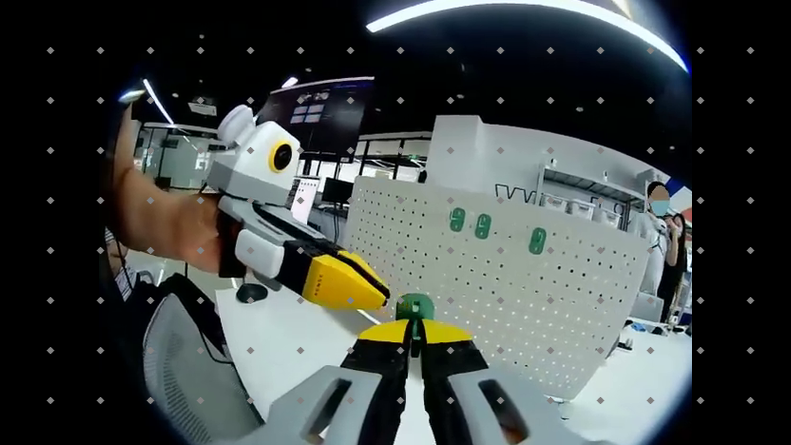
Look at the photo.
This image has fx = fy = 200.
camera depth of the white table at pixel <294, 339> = 34 centimetres
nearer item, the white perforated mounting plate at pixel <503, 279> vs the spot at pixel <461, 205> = the white perforated mounting plate at pixel <503, 279>
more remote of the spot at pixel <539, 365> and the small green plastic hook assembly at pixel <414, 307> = the spot at pixel <539, 365>
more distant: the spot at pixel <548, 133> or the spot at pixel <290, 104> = the spot at pixel <548, 133>
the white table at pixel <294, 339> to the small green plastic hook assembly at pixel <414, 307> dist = 38 centimetres
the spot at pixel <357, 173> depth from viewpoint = 489 centimetres
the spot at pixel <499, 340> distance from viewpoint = 30 centimetres
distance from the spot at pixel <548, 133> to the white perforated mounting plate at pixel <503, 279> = 294 centimetres
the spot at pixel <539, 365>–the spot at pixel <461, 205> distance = 36 centimetres
